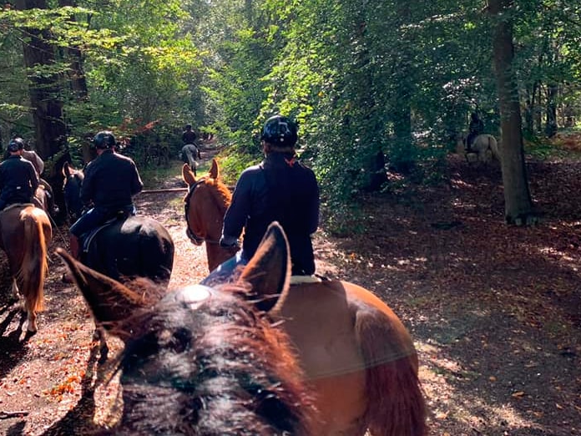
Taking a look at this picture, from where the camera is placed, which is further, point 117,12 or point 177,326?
point 117,12

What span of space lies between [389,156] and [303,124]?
7.69 feet

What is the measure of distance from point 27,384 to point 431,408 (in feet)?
16.1

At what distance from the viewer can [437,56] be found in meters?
11.3

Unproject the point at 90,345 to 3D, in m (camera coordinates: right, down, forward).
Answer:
(-2.92, 1.86, 6.96)

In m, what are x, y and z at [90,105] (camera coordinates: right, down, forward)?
(-5.42, -3.05, 12.93)

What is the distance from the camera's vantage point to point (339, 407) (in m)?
2.63

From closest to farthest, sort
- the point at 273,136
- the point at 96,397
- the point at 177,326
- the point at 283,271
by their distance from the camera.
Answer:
the point at 177,326, the point at 283,271, the point at 273,136, the point at 96,397

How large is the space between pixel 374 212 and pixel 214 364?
44.9 ft

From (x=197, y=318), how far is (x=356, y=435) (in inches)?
65.7

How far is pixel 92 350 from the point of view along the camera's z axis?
22.5 ft

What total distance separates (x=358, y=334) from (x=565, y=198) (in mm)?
15535

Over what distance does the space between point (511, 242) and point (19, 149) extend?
10450 mm

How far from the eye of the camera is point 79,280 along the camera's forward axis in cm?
178

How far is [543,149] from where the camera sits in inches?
717

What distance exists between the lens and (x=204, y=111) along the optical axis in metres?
34.8

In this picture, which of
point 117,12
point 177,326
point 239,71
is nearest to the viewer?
point 177,326

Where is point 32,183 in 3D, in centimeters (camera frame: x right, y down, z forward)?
(-447, -60, 820)

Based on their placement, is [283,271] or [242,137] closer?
[283,271]

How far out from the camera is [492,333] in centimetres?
746

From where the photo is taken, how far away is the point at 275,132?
3487 mm

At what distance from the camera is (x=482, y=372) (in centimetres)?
643
